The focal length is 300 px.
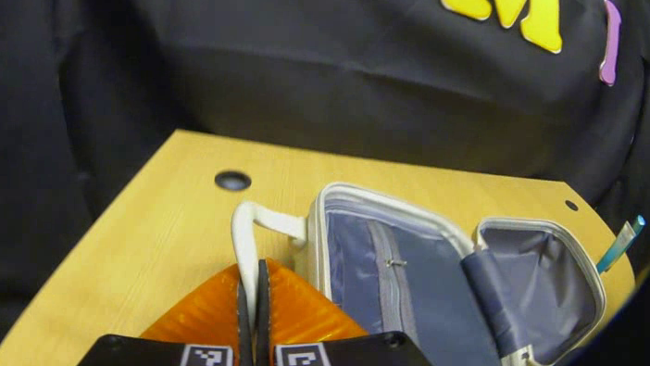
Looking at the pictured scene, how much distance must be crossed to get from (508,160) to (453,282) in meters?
0.515

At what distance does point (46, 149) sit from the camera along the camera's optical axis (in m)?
0.310

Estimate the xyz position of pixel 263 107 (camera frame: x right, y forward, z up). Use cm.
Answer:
(-9.6, 44.1, 13.6)

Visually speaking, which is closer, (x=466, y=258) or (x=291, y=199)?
(x=466, y=258)

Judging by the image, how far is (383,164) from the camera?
1.723 ft

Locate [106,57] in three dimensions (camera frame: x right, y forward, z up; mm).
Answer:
(-344, 332, 222)

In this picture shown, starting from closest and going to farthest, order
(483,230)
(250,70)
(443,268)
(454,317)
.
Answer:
(454,317), (443,268), (483,230), (250,70)

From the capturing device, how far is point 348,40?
39.8 cm

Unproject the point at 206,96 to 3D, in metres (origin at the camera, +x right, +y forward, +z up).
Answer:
(-0.184, 0.415, 0.153)

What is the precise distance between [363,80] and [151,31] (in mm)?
349

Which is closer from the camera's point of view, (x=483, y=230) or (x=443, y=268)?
(x=443, y=268)

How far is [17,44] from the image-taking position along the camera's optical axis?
7.39 inches

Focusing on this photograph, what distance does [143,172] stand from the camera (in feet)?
1.038

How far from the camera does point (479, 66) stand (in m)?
0.447

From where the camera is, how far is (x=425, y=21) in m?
0.392

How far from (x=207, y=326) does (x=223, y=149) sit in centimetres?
38.1

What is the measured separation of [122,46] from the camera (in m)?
0.331

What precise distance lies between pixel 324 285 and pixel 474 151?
52.8cm

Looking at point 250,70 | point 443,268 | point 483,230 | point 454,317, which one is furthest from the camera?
point 250,70

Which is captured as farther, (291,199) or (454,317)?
(291,199)

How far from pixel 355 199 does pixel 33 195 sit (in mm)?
497

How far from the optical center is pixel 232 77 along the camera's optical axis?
1.323 feet

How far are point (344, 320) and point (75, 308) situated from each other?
20.3 cm
